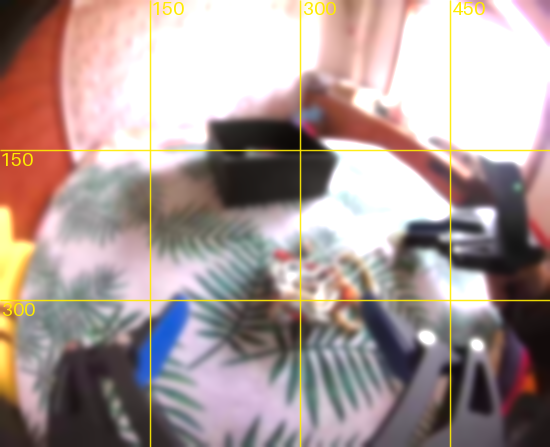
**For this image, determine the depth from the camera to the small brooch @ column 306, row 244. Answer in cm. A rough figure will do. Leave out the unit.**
18

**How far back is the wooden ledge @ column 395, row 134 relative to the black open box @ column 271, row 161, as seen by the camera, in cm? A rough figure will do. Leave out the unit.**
99

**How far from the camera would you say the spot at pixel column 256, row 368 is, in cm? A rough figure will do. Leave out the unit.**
11

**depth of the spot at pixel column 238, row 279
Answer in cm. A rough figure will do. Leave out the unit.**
16

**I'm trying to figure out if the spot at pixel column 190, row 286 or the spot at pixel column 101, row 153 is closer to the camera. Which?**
spot at pixel column 190, row 286

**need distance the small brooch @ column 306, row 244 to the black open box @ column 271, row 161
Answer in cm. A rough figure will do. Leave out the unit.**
8

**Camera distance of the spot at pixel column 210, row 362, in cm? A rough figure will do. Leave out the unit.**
11

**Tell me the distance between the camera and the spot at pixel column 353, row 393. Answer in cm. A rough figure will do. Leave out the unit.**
11

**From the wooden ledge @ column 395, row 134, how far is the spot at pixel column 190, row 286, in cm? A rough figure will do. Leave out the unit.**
156

